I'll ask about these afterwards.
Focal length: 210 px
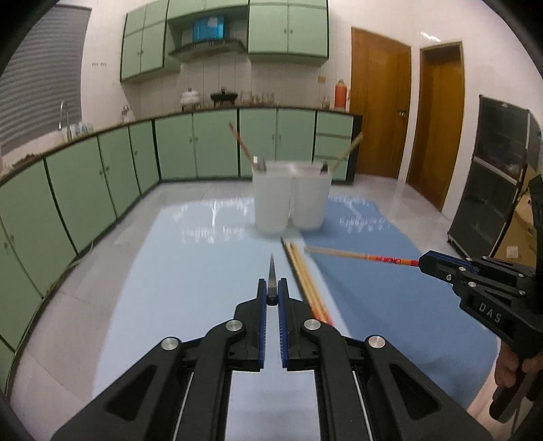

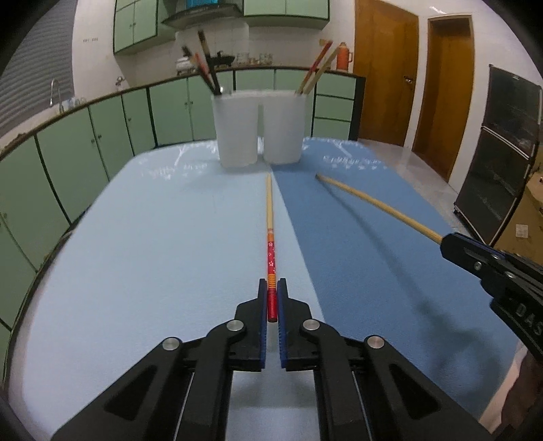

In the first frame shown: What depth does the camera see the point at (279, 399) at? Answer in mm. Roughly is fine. 162 mm
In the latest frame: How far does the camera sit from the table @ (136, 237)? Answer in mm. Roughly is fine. 207 mm
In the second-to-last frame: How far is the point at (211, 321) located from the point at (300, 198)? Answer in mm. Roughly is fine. 267 mm
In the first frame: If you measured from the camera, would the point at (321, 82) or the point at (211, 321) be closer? The point at (211, 321)
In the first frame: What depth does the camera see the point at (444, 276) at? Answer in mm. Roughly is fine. 129 mm
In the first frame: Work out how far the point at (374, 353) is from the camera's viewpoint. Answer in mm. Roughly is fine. 58 mm
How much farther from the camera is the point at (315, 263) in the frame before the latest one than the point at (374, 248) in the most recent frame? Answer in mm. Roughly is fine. 142 mm
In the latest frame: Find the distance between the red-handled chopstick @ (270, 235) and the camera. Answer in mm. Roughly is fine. 197 mm
